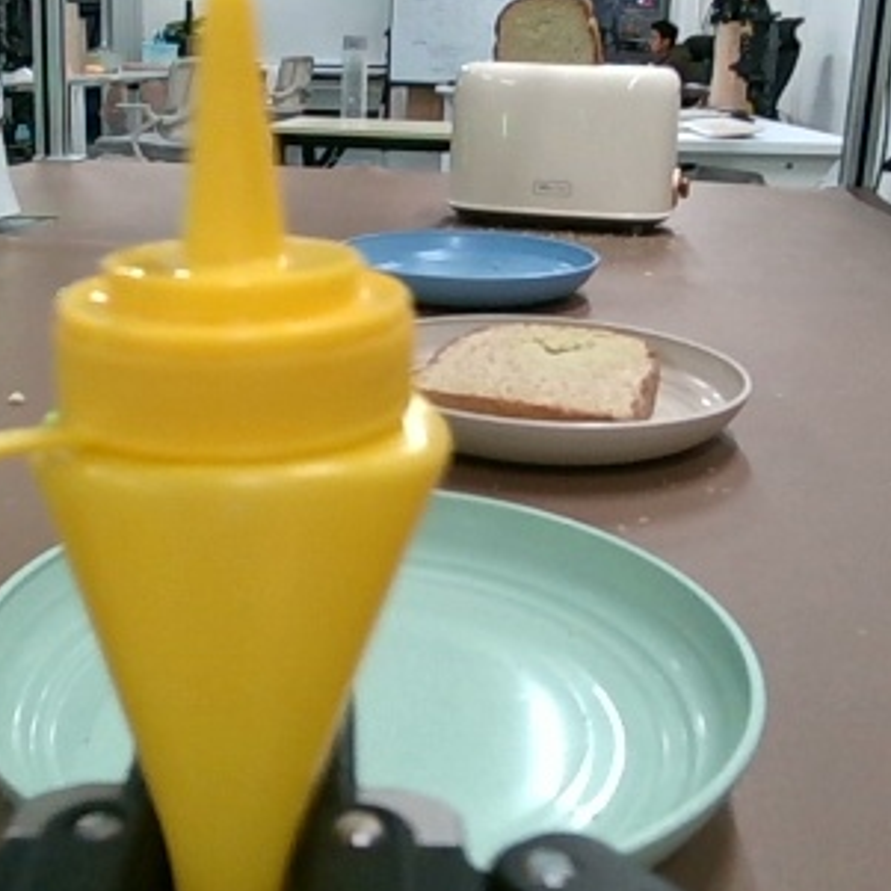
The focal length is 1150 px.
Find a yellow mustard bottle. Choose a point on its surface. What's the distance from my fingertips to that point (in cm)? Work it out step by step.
Where the fingertips would meet: at (263, 744), depth ≈ 16.4 cm
Yellow mustard bottle: at (244, 469), depth ≈ 10.4 cm
Ahead = object depth - fingertip depth = 10.4 - 16.4 = -6.0 cm
Right of the fingertips ≈ 0.2 cm
Down from the fingertips ≈ -4.7 cm
Distance = √(ahead² + right² + down²) = √((-6.0)² + 0.2² + (-4.7)²) = 7.6 cm
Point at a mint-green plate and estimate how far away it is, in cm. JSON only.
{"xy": [552, 679], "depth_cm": 31.3}
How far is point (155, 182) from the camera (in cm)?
146.5
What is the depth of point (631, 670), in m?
0.313
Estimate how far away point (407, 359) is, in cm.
11.2
